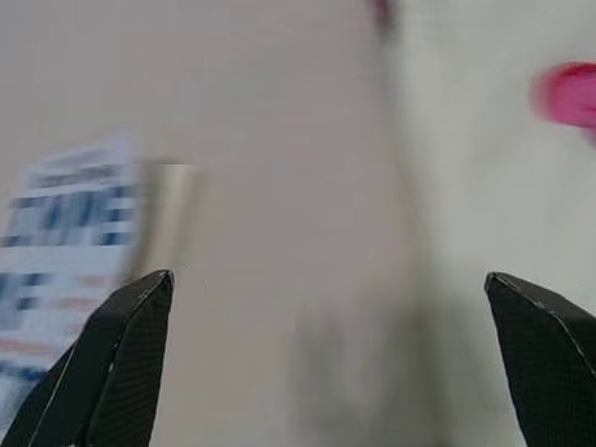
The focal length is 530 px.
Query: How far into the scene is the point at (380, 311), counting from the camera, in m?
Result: 0.308 metres
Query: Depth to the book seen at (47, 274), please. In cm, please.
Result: 34.3 centimetres
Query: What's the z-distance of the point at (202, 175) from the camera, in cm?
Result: 38.6 centimetres
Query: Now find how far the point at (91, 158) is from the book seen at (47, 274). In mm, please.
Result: 85 millimetres
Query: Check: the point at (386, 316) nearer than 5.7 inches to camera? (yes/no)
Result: no
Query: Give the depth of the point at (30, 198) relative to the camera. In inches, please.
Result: 15.0 inches
